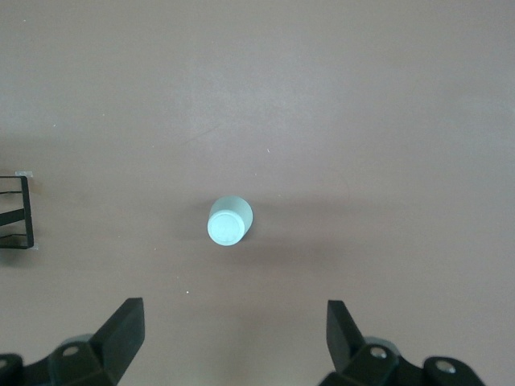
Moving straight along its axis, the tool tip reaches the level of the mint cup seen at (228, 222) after 12 in.
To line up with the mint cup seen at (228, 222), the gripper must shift left.
